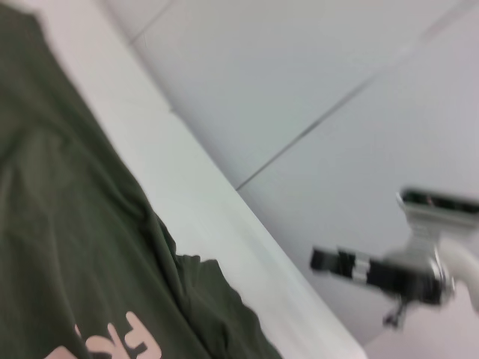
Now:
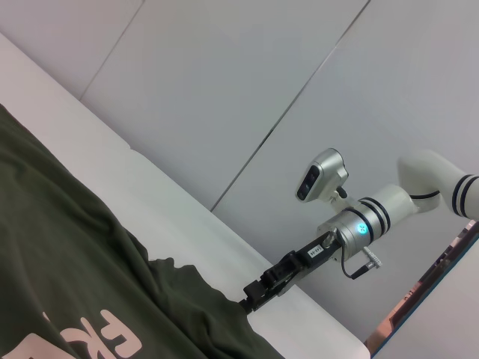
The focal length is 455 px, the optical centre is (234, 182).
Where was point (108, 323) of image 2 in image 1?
[132, 328]
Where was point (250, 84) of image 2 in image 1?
[305, 69]
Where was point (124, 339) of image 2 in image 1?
[145, 348]
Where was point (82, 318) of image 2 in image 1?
[109, 325]
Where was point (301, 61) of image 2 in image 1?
[364, 55]
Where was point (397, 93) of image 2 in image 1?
[458, 112]
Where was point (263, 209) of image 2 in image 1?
[290, 199]
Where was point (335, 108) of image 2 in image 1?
[389, 112]
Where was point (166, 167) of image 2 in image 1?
[201, 136]
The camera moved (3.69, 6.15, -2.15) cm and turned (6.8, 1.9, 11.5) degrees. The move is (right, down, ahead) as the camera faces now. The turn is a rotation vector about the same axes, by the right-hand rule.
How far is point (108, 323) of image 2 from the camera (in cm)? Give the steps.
Same point in image 1: (132, 328)
Lens distortion: small
Without the rotation = (132, 328) rotated by (-6.8, -1.9, -11.5) degrees = (149, 412)
Disparity in y = 412 - 323 = 89 px
Pixels from centre = 412 - 182 = 230 px
Depth = (focal length * move down - pixels from centre * move ahead) / disparity = (455 * 6.15 - 230 * (-2.15)) / 89 = (2798.25 - (-494.5)) / 89 = 3292.75 / 89 = 37.0 cm
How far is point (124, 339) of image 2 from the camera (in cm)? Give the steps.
Same point in image 1: (145, 348)
Lens distortion: small
Without the rotation = (145, 348) rotated by (-6.8, -1.9, -11.5) degrees = (167, 430)
Disparity in y = 430 - 339 = 91 px
Pixels from centre = 430 - 182 = 248 px
Depth = (focal length * move down - pixels from centre * move ahead) / disparity = (455 * 6.15 - 248 * (-2.15)) / 91 = (2798.25 - (-533.2)) / 91 = 3331.45 / 91 = 36.6 cm
